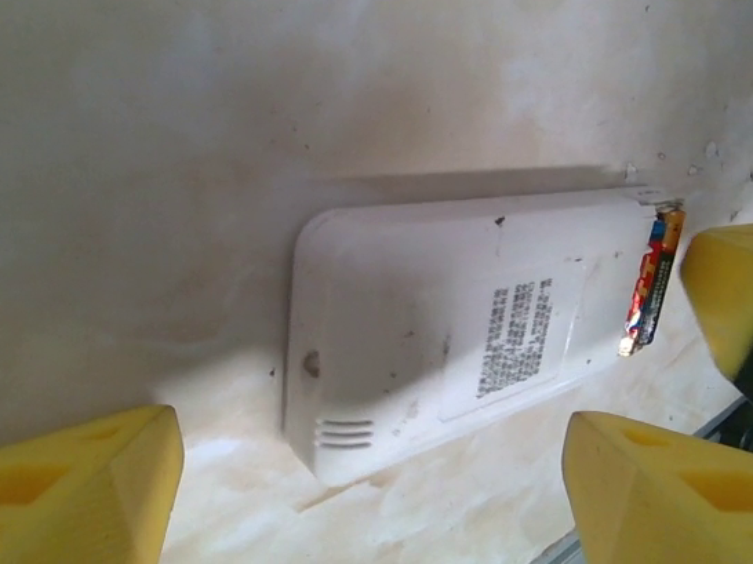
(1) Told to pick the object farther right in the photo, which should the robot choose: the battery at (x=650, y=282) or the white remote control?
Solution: The battery
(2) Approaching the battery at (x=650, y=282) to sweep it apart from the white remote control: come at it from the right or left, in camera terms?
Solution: Left
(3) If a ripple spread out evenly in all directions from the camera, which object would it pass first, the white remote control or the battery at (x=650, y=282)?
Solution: The white remote control
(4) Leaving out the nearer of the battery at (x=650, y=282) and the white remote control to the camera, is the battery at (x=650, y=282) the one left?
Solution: Yes
